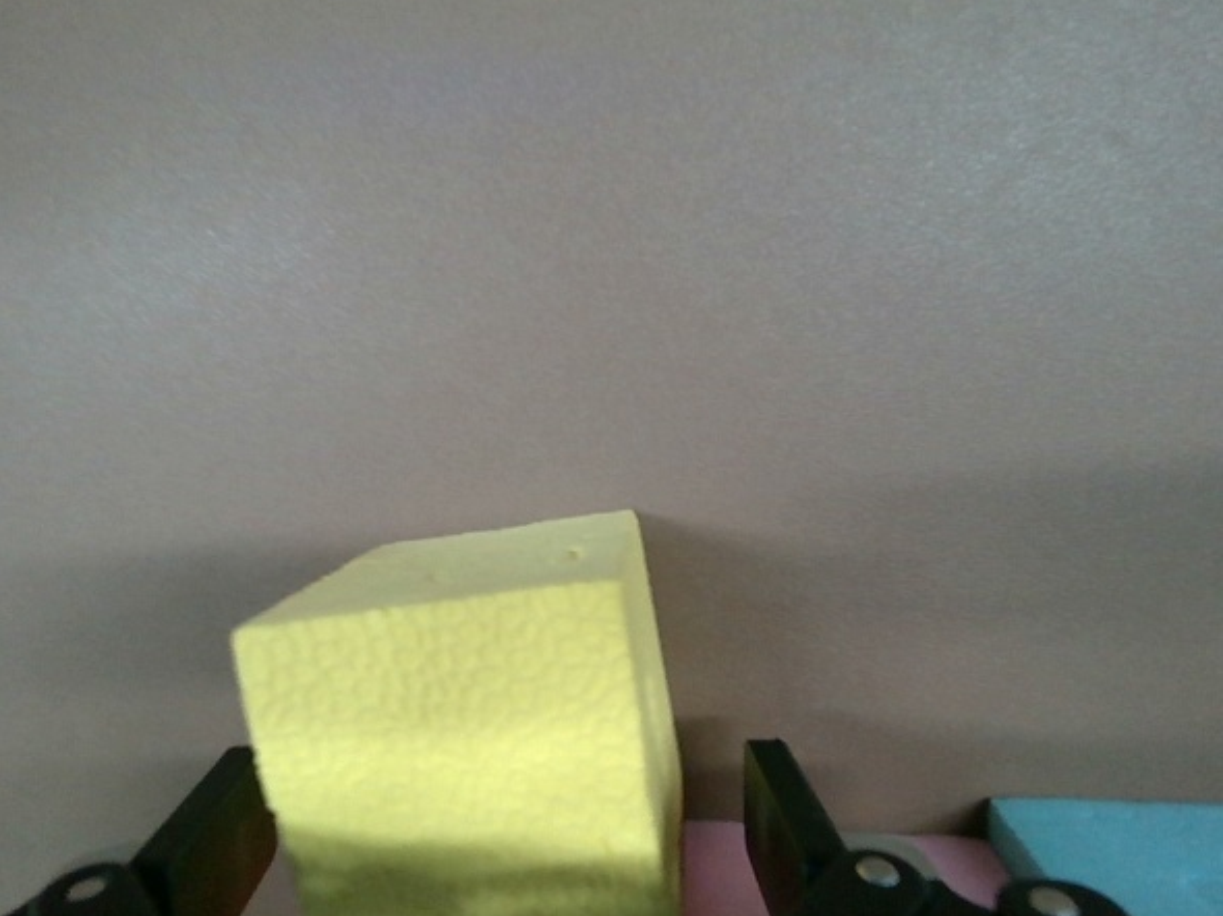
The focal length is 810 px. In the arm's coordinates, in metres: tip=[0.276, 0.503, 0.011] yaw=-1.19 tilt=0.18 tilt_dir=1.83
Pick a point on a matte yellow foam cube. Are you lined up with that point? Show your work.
Matte yellow foam cube: at (461, 722)
Spot straight below the gripper: (511, 753)
Gap right in the image: about 0.004 m
Gap up in the image: about 0.027 m
Image right, in the arm's axes = (cos(yaw), sin(yaw)) = (cos(-1.19), sin(-1.19)) = (0.372, -0.928)
Image up, in the arm's axes = (-sin(yaw), cos(yaw)) = (0.928, 0.372)
Move = gap right * image right + gap up * image up = 0.004 * (0.372, -0.928) + 0.027 * (0.928, 0.372) = (0.027, 0.006) m
New position = tip + move = (0.276, 0.503) + (0.027, 0.006) = (0.303, 0.509) m
Distance to move = sqrt(0.027^2 + 0.006^2) = 0.028 m
Lined up (within 0.02 m)? 0.028 >= 0.02, so no
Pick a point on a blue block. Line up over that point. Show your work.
Blue block: at (1151, 856)
Spot straight below the gripper: (511, 753)
Gap right in the image: about 0.119 m
Gap up in the image: about -0.011 m
Image right, in the arm's axes = (cos(yaw), sin(yaw)) = (cos(-1.19), sin(-1.19)) = (0.372, -0.928)
Image up, in the arm's axes = (-sin(yaw), cos(yaw)) = (0.928, 0.372)
Move = gap right * image right + gap up * image up = 0.119 * (0.372, -0.928) + (-0.011) * (0.928, 0.372) = (0.034, -0.115) m
New position = tip + move = (0.276, 0.503) + (0.034, -0.115) = (0.310, 0.388) m
Distance to move = sqrt(0.034^2 + (-0.115)^2) = 0.120 m
Lined up to begin with (within 0.02 m)? 0.120 >= 0.02, so no
